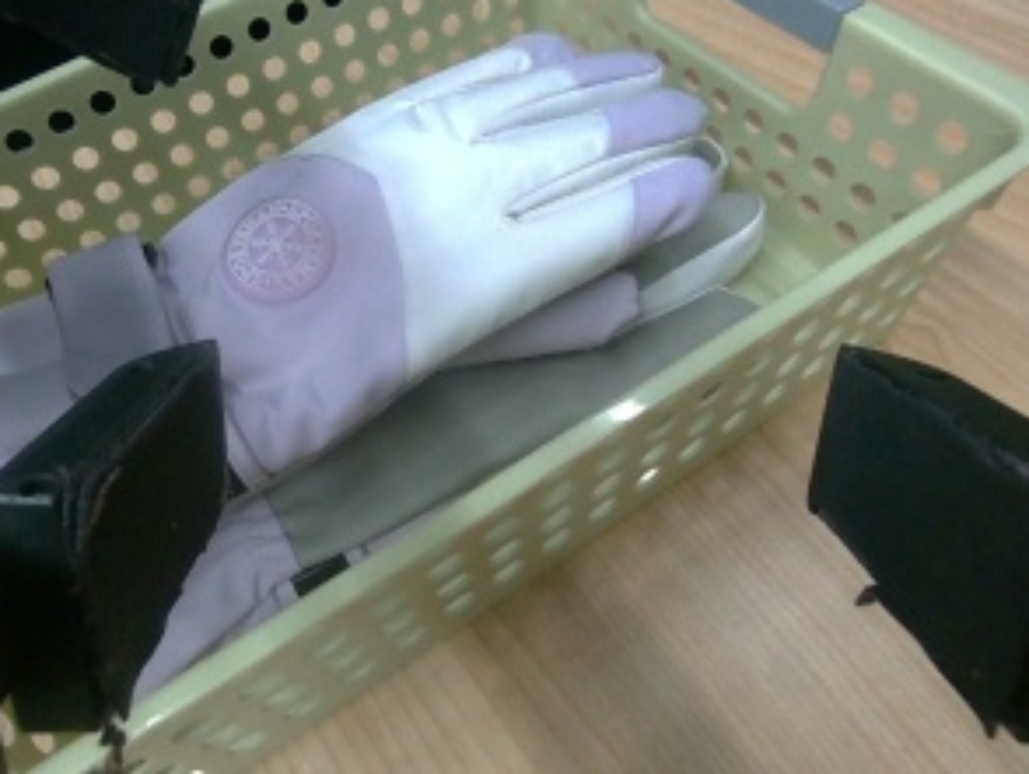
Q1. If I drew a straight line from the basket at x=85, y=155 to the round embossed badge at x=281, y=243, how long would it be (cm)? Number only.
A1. 11.3

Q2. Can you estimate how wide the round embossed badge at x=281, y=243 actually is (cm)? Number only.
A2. 3.0

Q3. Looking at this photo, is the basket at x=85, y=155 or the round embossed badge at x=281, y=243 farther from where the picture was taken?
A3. basket

